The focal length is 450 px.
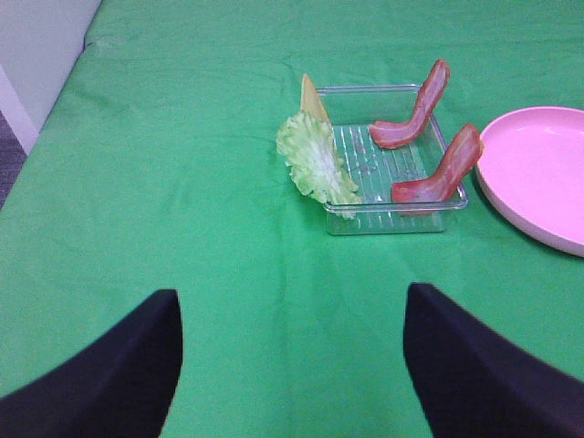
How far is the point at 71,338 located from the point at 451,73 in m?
0.57

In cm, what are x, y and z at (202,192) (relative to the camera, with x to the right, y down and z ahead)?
(-9.6, -0.8, 49.0)

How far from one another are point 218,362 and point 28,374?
0.15 metres

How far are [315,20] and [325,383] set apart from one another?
595 mm

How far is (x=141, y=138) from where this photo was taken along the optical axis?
0.55m

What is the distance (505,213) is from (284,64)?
1.225 ft

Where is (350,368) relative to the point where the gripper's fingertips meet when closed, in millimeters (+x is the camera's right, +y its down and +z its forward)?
(49, 103, 240)

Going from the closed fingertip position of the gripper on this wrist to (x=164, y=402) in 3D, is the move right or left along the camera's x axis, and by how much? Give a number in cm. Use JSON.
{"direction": "left", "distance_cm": 2.9}

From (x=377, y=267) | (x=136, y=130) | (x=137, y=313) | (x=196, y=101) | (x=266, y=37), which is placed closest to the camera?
(x=137, y=313)

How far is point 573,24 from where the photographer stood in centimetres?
74.0

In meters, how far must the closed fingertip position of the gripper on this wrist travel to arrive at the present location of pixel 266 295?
0.29

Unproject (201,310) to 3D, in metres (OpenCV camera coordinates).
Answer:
(-0.078, 0.098, 0.395)

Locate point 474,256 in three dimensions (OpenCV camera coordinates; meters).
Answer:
(0.177, 0.055, 0.433)

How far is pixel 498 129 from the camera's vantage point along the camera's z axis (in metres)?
0.53

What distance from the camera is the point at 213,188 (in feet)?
1.62

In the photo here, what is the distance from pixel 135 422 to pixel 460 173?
15.47 inches

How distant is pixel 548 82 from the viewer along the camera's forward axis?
2.062ft

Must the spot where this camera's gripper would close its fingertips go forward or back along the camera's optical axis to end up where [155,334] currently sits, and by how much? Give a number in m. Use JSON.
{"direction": "back", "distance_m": 0.022}

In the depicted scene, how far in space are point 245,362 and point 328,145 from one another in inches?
9.06

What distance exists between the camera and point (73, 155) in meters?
0.53

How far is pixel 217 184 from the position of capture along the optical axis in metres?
0.50

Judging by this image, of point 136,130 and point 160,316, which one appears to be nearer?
point 160,316

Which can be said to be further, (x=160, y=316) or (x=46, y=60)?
(x=46, y=60)

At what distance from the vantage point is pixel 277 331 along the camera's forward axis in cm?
38.1

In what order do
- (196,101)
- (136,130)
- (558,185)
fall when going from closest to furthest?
(558,185) < (136,130) < (196,101)

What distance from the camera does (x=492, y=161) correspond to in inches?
20.01
